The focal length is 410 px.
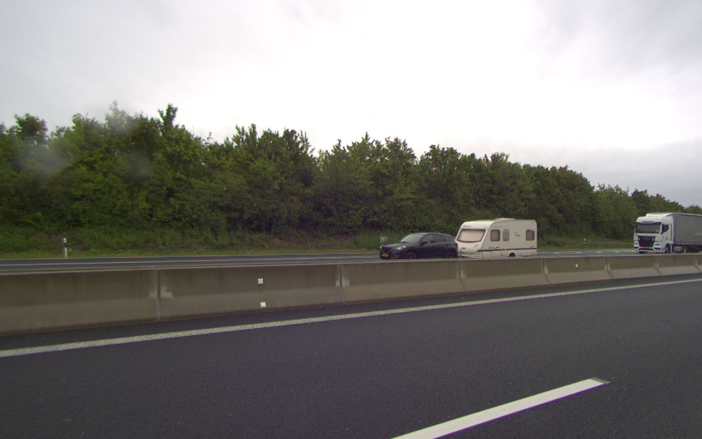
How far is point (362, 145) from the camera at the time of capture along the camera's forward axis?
1690 inches

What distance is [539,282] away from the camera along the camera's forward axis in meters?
11.9

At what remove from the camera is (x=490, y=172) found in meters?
57.0

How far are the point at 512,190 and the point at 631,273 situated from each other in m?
44.5

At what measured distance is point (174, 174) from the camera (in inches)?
1255

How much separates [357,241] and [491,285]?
27535mm

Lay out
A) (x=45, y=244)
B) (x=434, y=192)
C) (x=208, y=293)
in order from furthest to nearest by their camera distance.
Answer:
1. (x=434, y=192)
2. (x=45, y=244)
3. (x=208, y=293)

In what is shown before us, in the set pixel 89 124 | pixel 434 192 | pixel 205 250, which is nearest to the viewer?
pixel 205 250

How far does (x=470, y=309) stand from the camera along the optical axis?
7.90 m

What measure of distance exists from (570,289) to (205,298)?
9.24 m

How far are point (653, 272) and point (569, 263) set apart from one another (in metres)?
5.37

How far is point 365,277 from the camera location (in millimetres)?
8835

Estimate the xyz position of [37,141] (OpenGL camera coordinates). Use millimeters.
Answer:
(-22838, 5490, -29111)

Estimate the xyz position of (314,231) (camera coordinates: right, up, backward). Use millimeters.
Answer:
(-3316, -1037, -37154)

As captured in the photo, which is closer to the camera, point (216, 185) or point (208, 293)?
point (208, 293)

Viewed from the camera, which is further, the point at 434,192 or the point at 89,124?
the point at 434,192

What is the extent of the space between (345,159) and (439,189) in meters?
16.5

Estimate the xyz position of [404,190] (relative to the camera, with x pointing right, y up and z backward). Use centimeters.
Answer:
(555, 292, -4246)

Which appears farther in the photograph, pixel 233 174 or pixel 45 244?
pixel 233 174

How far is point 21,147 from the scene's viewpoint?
91.4 feet

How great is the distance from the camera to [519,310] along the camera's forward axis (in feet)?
25.8

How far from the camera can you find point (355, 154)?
137ft

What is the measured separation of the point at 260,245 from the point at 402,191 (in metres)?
18.9
